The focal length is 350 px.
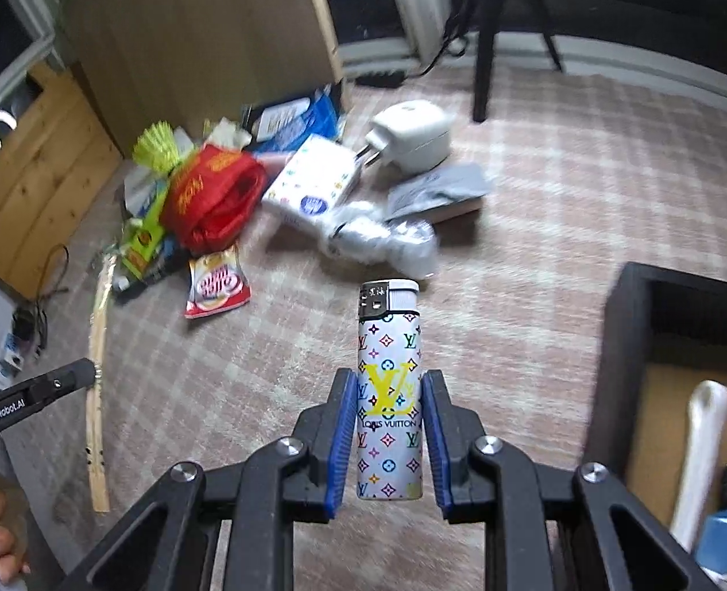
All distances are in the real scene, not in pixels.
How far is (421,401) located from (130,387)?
287 millimetres

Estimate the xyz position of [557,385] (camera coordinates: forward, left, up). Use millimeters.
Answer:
(167, -104, -50)

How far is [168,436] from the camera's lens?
0.761 feet

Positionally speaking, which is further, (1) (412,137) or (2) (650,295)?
(1) (412,137)

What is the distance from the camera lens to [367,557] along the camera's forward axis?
155mm

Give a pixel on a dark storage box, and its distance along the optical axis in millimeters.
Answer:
(626, 341), 124 millimeters

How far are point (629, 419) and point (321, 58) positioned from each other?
0.392 metres

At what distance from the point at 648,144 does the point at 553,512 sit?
31.6 cm

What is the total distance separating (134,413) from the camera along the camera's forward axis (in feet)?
0.834

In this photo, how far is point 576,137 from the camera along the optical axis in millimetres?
243

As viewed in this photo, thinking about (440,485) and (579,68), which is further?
(579,68)

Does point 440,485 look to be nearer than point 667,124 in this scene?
Yes

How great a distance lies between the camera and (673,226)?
178mm

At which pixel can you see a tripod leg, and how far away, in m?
(484, 54), 0.243 m

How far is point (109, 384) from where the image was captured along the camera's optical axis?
283mm

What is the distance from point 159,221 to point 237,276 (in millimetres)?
141

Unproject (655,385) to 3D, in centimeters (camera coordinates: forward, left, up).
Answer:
(14.2, -16.0, -5.1)

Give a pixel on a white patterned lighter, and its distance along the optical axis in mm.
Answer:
(389,387), 116 mm

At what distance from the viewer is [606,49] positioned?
0.269m

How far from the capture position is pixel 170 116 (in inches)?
17.58
